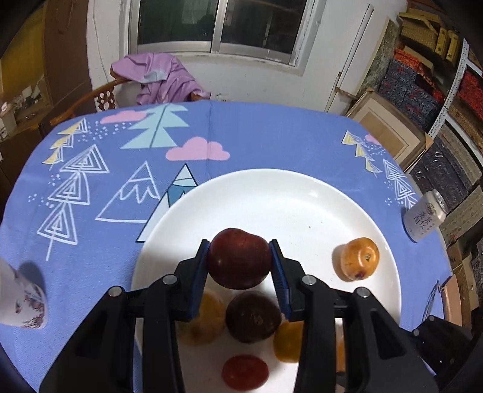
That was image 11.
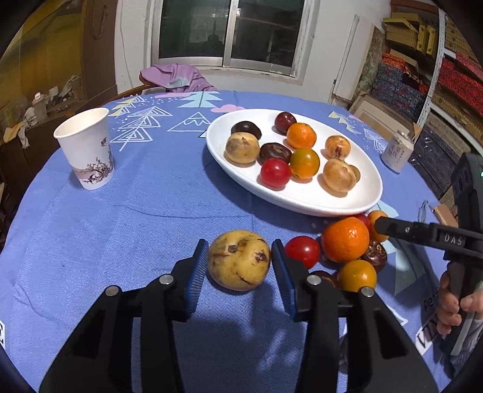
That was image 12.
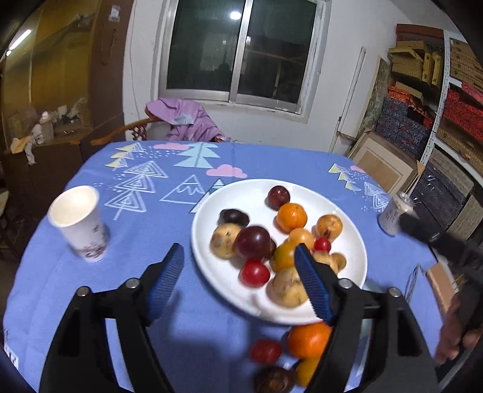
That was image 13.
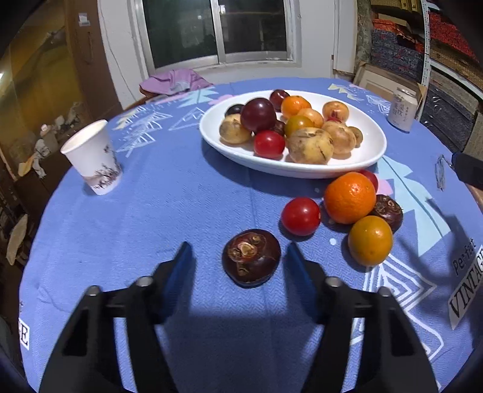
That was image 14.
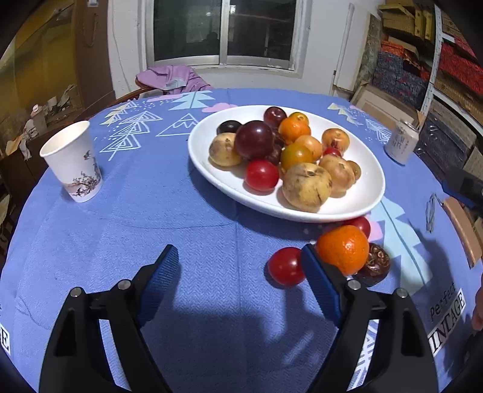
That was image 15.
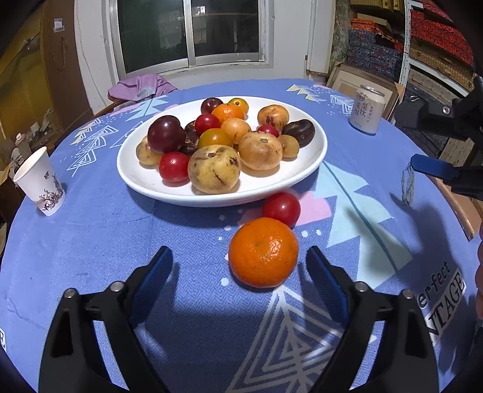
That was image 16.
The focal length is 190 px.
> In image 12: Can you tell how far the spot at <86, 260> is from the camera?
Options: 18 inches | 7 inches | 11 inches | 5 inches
5 inches
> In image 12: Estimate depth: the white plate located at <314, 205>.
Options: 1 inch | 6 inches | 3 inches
6 inches
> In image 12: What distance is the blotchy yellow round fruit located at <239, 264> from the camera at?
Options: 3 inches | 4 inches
4 inches
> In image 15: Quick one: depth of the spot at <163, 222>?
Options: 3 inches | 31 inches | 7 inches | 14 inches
7 inches
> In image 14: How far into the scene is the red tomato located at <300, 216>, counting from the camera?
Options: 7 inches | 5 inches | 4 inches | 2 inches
5 inches
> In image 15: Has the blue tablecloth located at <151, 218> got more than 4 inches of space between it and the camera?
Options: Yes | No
Yes
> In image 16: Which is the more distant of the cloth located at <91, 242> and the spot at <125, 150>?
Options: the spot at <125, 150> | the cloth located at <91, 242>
the spot at <125, 150>
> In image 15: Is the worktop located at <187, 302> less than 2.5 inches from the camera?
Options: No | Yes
No
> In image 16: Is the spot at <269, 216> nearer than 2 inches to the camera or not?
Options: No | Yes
No
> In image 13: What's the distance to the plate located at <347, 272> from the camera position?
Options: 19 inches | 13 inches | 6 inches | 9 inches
9 inches
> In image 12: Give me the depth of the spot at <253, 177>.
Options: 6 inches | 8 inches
8 inches
